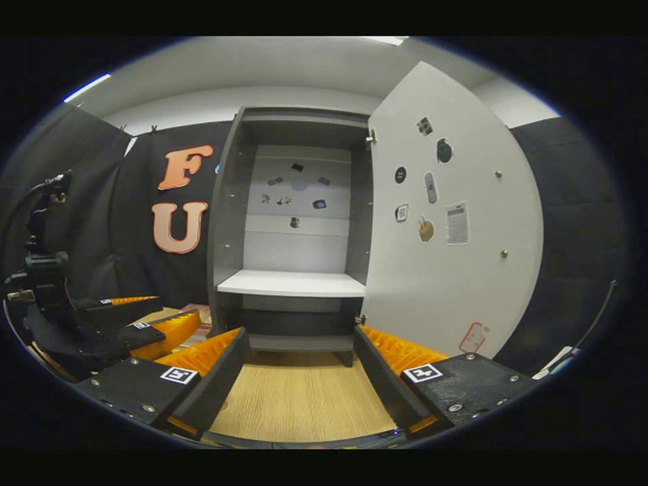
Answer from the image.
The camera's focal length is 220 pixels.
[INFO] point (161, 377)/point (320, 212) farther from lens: point (320, 212)
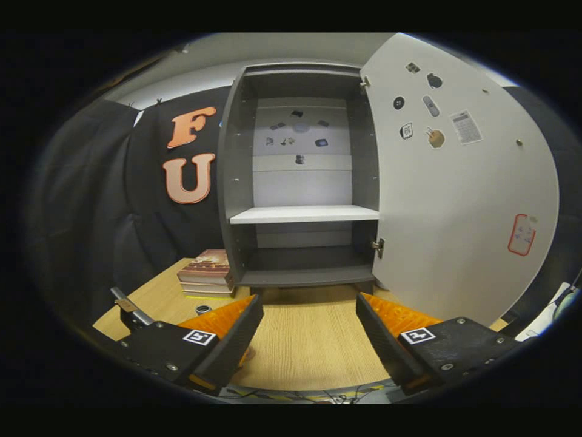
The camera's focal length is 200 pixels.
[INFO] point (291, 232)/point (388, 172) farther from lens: point (291, 232)
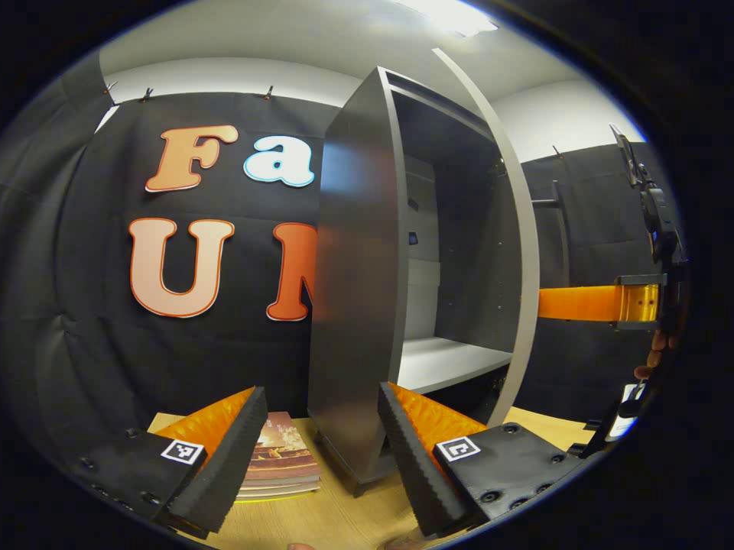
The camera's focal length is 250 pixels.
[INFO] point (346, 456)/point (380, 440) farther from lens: point (346, 456)
